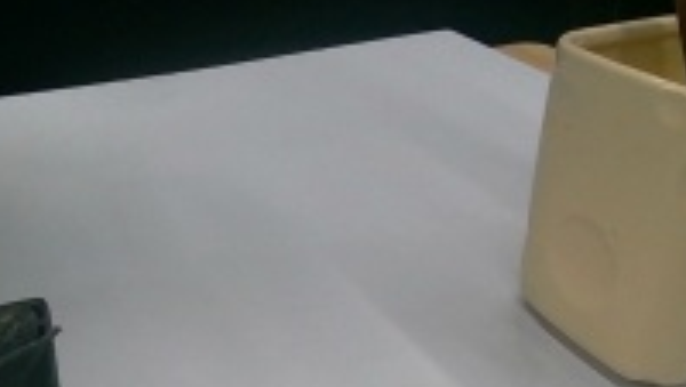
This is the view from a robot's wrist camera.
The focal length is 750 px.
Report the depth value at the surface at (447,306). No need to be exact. 31 centimetres
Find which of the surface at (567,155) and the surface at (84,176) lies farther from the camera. The surface at (84,176)
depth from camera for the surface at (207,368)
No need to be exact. 27 centimetres
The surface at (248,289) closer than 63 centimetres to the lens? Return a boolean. True
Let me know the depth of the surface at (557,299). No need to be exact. 28 centimetres
